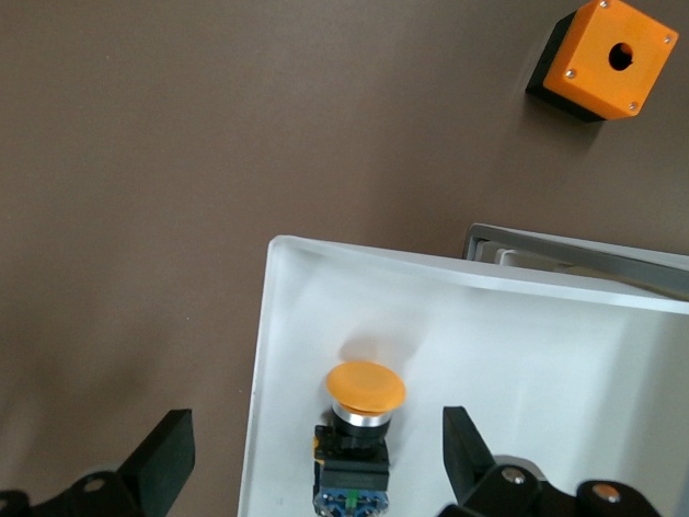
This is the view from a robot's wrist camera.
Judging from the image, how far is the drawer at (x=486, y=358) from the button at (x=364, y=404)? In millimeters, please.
72 mm

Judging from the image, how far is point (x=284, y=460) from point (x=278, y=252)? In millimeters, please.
112 mm

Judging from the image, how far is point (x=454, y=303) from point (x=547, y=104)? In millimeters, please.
304 mm

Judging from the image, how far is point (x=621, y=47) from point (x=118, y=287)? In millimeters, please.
507 mm

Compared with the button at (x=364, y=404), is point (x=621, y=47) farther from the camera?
yep

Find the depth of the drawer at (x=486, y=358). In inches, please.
8.7 in

